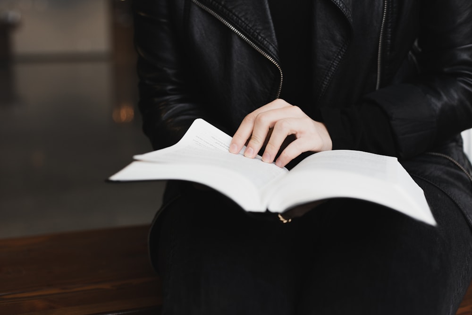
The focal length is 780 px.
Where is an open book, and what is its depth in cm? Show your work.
Position in the image: (276, 180)
Edges: (113, 175), (422, 191)
Size in the image = √((422 - 113)² + (191 - 175)²) = 309 px
Physical size ≈ 31.5 cm
Depth = focal length × physical size / size in the image = 780 × 31.5 / 309 = 79.5 cm
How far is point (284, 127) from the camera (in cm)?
90.3
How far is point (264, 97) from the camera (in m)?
1.09
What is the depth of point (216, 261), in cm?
85.8
